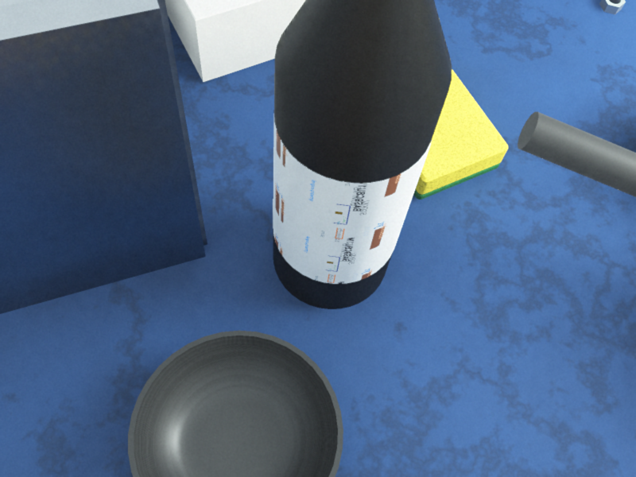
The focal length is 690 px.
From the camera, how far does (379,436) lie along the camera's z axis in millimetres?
407

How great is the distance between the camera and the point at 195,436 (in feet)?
1.302

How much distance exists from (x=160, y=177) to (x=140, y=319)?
0.112 m

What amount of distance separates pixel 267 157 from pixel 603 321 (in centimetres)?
25.1

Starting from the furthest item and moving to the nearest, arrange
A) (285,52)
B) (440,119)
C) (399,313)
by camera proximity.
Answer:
(440,119) > (399,313) > (285,52)

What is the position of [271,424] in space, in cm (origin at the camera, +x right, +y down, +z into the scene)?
(-2.7, 10.8, 40.3)

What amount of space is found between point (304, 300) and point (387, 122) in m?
0.189

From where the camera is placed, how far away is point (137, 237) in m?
0.404

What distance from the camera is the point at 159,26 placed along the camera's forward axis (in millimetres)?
273

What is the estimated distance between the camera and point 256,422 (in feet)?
1.321

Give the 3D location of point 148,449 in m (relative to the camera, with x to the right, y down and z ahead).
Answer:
(-0.092, 0.114, 0.377)

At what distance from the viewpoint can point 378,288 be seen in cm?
45.2

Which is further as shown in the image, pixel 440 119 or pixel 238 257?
pixel 440 119

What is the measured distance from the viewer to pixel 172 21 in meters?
0.544

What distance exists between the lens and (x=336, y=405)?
38.3 centimetres

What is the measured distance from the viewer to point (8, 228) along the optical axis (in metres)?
0.354

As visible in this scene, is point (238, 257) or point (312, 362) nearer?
point (312, 362)

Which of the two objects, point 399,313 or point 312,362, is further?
point 399,313

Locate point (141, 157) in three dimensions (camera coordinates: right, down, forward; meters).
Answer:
(-0.086, -0.040, 0.341)

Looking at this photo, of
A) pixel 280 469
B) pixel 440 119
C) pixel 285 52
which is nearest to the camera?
pixel 285 52

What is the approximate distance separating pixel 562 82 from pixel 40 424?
1.453ft

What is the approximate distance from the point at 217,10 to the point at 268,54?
0.067 metres

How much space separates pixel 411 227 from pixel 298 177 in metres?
0.168
